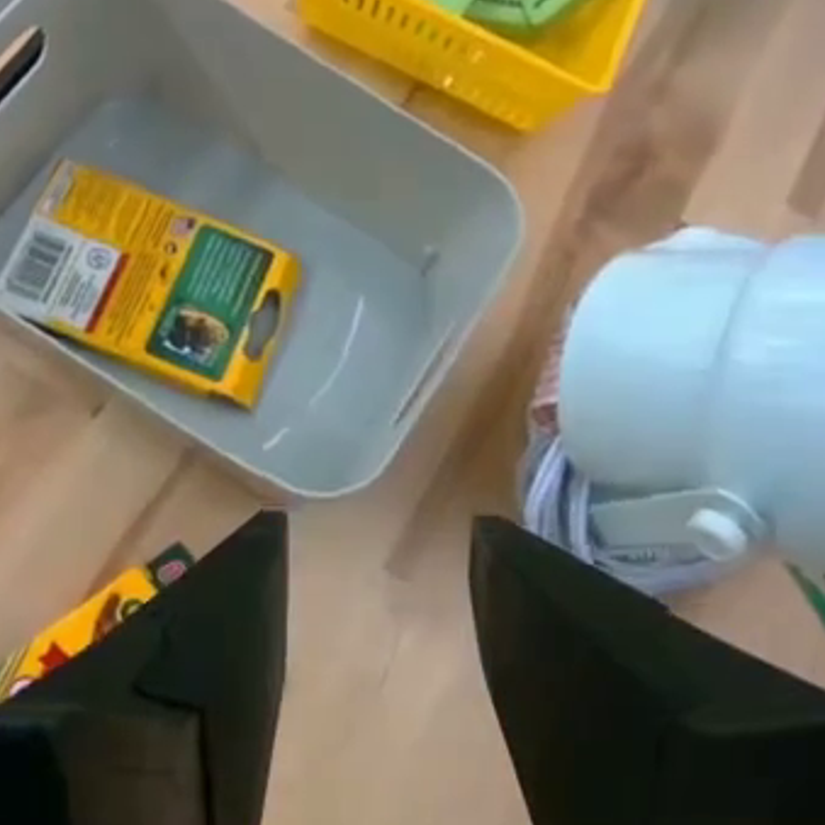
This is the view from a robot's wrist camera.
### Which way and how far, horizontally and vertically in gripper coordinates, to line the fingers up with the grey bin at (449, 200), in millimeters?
Right: 43mm, up: 26mm

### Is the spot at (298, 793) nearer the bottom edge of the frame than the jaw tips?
Yes

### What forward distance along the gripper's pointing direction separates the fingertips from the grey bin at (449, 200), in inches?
8.6in

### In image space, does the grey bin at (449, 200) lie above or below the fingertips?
Above

